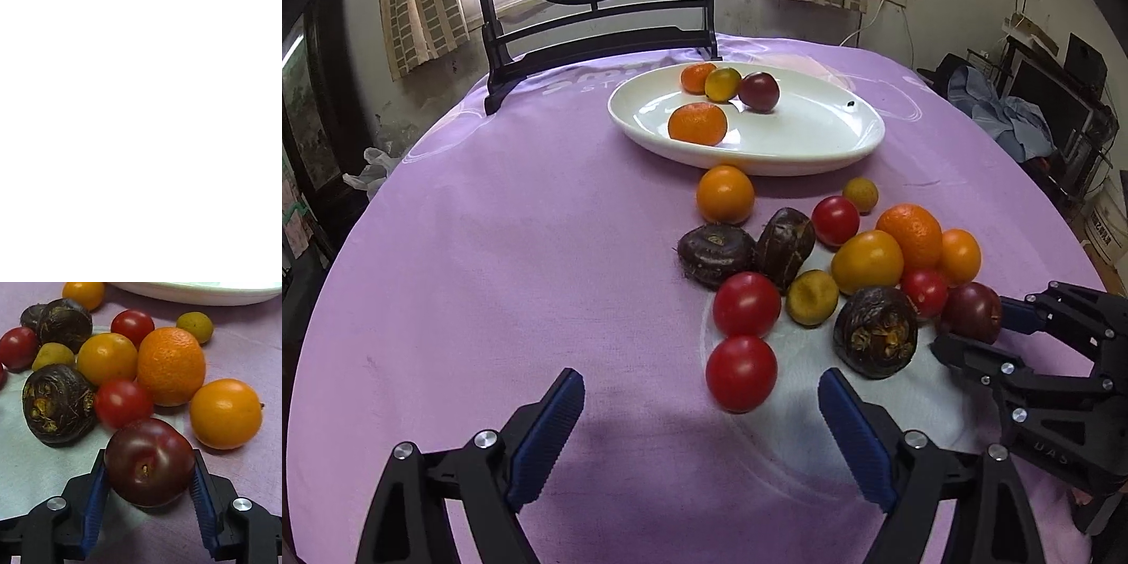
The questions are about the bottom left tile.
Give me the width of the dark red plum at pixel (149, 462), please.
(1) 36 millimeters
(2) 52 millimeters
(1)
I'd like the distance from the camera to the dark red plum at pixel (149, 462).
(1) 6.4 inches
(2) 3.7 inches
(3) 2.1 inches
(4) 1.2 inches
(2)
